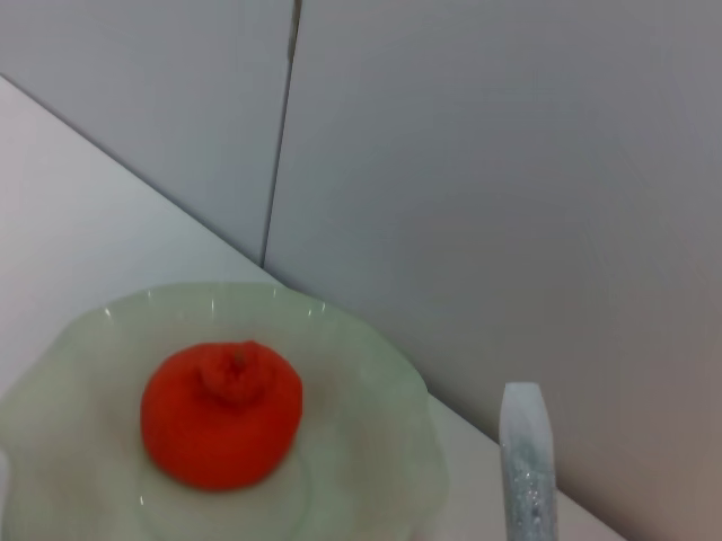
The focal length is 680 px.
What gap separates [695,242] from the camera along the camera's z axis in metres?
0.329

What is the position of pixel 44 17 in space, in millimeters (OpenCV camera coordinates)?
(-286, -226, 609)

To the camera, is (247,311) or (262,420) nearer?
(262,420)

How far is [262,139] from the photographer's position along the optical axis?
0.491 m

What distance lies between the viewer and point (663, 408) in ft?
1.216

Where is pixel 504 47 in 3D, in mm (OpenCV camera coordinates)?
(70, -115, 353)

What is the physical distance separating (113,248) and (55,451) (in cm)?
21.6

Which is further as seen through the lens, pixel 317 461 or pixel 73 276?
pixel 73 276

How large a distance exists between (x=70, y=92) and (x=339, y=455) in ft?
1.429

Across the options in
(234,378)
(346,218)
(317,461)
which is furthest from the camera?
(346,218)

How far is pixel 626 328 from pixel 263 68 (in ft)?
0.936

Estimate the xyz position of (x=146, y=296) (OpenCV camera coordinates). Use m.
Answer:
(-0.130, 0.014, 0.402)

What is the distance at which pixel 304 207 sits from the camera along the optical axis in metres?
0.490

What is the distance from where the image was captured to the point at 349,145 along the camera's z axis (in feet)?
1.451

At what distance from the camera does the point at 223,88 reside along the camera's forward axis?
0.497 meters

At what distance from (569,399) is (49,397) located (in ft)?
0.935

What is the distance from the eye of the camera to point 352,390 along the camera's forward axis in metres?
0.411

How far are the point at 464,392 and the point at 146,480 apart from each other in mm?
206

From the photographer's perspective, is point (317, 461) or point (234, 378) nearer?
point (234, 378)

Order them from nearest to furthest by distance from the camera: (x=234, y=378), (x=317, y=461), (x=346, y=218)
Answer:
(x=234, y=378) → (x=317, y=461) → (x=346, y=218)

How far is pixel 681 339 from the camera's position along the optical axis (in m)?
0.351

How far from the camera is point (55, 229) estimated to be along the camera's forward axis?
0.522 meters

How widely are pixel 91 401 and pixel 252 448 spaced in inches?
3.59
